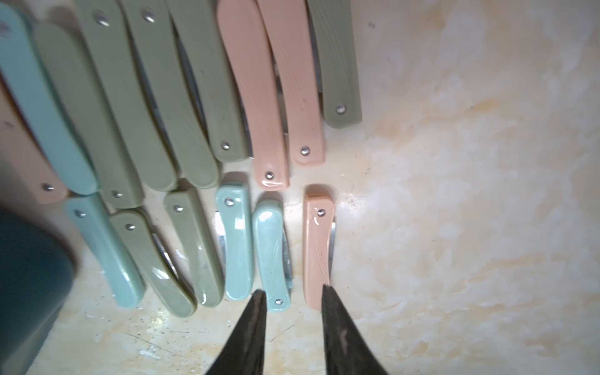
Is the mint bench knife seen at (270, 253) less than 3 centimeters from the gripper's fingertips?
no
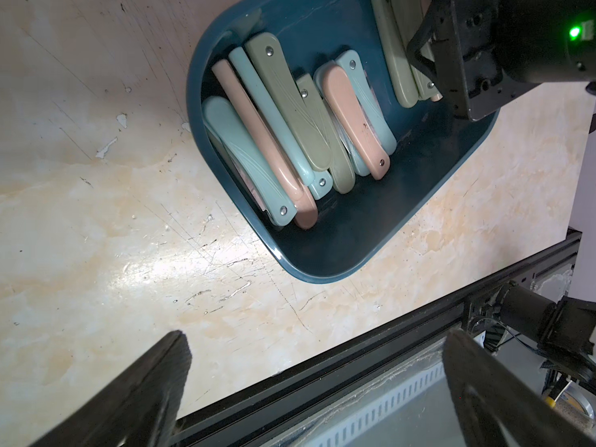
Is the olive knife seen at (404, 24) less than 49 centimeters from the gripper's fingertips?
yes
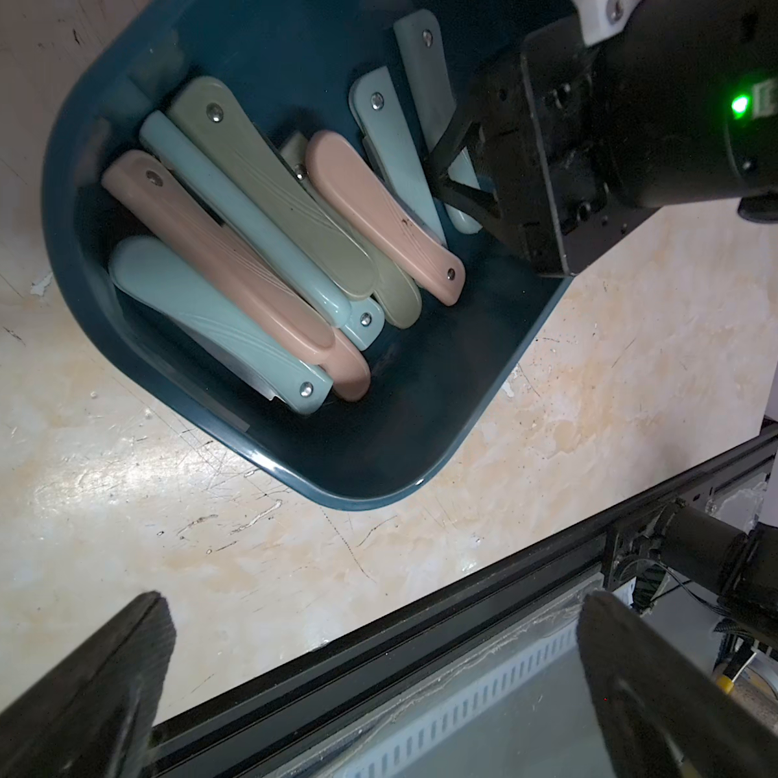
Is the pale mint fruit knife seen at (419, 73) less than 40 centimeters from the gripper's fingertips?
yes
